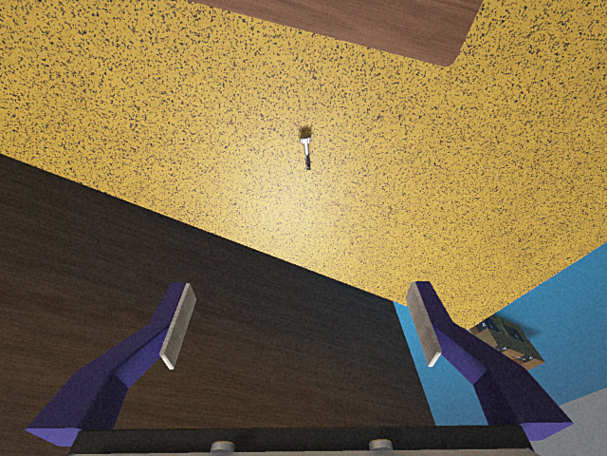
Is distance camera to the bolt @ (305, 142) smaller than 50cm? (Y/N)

Y

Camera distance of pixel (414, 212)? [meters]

roughly 0.406m

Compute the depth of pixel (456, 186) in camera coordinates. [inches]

roughly 15.0in

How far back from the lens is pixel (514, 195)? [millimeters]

roughly 394mm

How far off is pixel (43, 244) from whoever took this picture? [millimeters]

roughly 452mm

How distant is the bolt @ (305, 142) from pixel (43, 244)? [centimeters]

roughly 45.2cm

